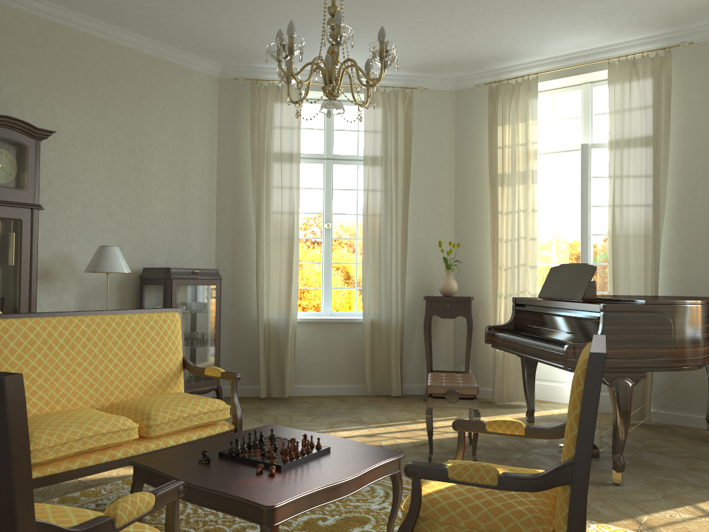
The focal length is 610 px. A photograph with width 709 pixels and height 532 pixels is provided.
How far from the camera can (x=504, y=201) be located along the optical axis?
653 cm

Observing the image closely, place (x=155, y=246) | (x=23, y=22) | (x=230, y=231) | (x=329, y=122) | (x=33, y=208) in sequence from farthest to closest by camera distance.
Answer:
(x=329, y=122), (x=230, y=231), (x=155, y=246), (x=23, y=22), (x=33, y=208)

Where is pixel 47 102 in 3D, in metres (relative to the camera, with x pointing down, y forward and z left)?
(-1.40, 5.27, 2.63)

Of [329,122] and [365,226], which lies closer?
[365,226]

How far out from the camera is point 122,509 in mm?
1540

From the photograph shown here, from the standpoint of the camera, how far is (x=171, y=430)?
3342mm

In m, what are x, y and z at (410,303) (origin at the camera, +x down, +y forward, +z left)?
(0.42, 6.98, -0.64)

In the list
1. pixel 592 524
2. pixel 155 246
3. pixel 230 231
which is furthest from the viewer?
pixel 230 231

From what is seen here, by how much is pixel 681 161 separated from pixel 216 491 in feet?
17.0

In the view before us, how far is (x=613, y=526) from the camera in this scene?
3.24 metres

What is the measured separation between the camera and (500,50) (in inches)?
241

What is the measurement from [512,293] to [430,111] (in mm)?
2290

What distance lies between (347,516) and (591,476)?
1.80 metres

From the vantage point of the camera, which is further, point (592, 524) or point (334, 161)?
point (334, 161)

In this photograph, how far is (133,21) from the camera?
555cm

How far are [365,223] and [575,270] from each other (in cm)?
271

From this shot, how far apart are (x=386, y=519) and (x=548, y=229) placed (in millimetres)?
4310

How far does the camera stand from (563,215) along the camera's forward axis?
21.7ft

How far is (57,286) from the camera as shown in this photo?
17.5ft

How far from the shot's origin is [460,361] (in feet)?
22.9

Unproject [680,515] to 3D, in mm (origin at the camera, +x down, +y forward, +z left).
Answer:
(1391, 3432, -1825)

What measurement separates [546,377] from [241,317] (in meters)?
3.39
